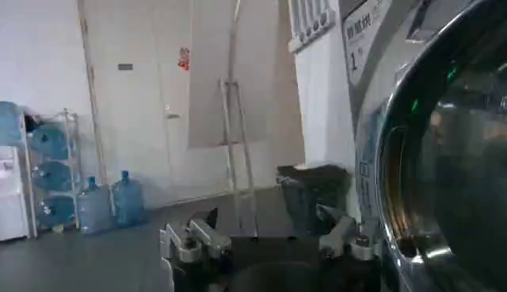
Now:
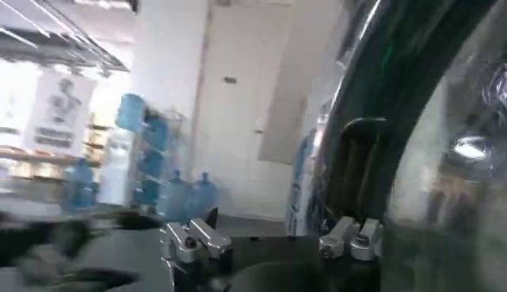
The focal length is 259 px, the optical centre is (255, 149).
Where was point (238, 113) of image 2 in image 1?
[143, 102]
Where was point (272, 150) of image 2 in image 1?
[198, 135]
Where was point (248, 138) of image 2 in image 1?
[161, 125]
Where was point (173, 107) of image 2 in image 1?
[65, 109]
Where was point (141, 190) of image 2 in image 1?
[48, 211]
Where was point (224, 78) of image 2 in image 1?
[118, 66]
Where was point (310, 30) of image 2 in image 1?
[212, 16]
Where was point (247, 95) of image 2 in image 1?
[149, 81]
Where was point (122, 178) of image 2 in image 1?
[18, 205]
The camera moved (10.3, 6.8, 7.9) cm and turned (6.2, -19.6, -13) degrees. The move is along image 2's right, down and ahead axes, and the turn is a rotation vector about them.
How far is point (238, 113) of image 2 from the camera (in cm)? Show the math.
Match in image 1: (143, 102)
Lens distortion: small
Corrected for the turn = (143, 102) rotated by (-6.2, 19.6, 13) degrees = (247, 121)
Disparity in x = 247 - 238 = 9 px, too small to triangulate
Depth by eye ~ 288.6 cm
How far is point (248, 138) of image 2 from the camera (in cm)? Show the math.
Match in image 1: (161, 125)
Lens distortion: small
Corrected for the turn = (161, 125) rotated by (-6.2, 19.6, 13) degrees = (257, 144)
Disparity in x = 257 - 248 = 9 px, too small to triangulate
Depth by eye ~ 288.2 cm
